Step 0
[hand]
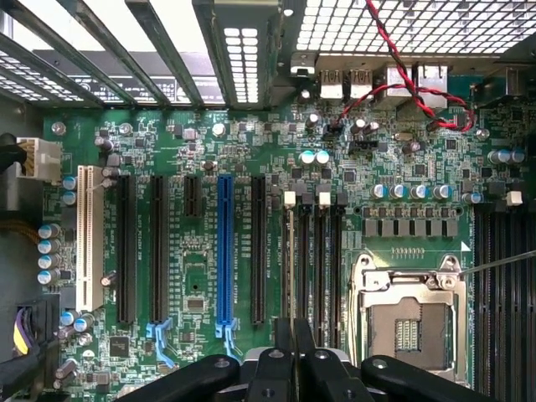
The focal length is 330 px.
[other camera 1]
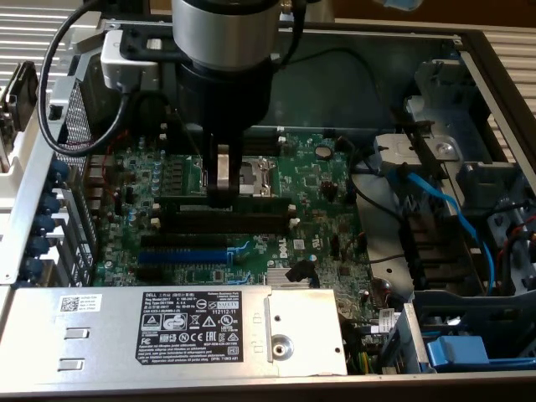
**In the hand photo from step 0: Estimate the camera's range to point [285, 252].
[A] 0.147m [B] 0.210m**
[B]

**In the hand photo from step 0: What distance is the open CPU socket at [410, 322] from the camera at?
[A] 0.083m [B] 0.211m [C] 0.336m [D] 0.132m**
[B]

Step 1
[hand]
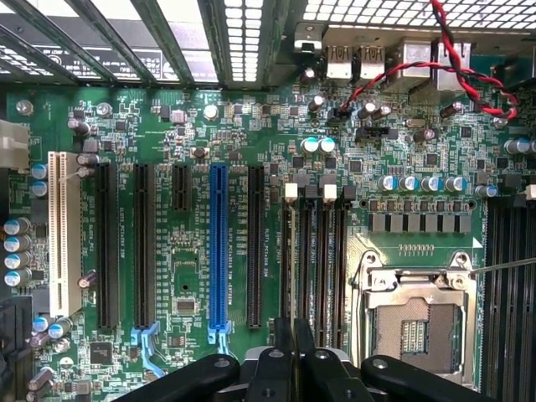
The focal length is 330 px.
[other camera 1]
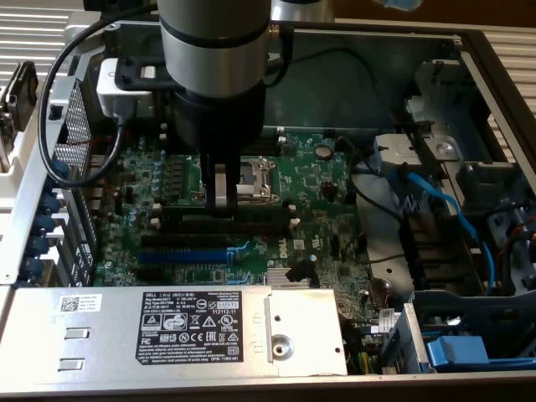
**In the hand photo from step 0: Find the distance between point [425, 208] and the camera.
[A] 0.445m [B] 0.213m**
[B]

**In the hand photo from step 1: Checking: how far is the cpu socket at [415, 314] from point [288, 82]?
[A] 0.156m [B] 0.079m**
[A]

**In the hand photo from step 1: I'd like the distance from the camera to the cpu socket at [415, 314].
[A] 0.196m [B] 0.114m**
[A]

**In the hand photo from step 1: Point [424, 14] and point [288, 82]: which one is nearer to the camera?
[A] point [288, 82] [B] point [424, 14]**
[B]

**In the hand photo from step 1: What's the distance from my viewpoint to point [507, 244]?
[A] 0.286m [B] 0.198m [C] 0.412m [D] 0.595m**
[B]

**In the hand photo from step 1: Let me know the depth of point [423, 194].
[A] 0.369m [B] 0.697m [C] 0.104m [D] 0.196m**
[D]

